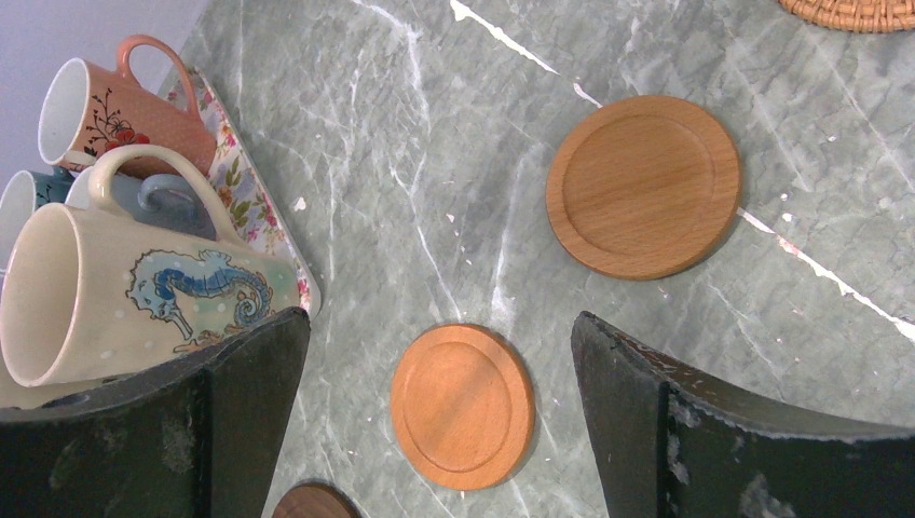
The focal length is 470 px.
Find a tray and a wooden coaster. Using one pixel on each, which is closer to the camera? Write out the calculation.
Tray: at (233, 175), depth ≈ 39.7 cm
Wooden coaster: at (643, 182), depth ≈ 22.2 cm
Depths: 22.2 < 39.7
Answer: wooden coaster
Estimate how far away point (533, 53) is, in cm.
26.8
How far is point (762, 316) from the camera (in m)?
0.197
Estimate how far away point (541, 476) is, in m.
0.236
